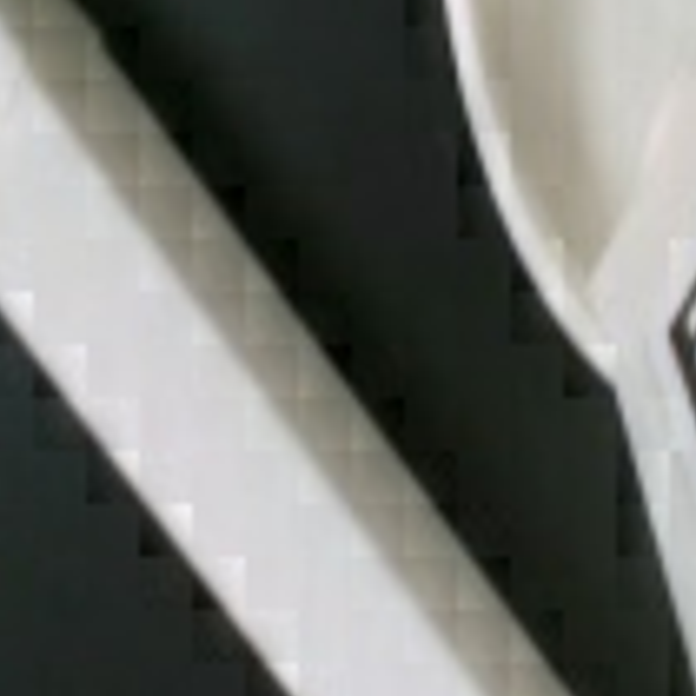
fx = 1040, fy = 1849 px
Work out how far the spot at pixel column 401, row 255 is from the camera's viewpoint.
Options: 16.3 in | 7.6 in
7.6 in
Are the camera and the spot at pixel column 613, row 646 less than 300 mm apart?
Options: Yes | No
Yes
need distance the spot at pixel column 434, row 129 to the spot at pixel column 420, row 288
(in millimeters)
17 mm
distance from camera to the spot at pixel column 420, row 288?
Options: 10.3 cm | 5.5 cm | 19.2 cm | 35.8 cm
19.2 cm
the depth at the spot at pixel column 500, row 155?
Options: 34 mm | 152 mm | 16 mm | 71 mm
152 mm
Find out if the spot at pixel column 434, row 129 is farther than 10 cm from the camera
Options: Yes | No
Yes
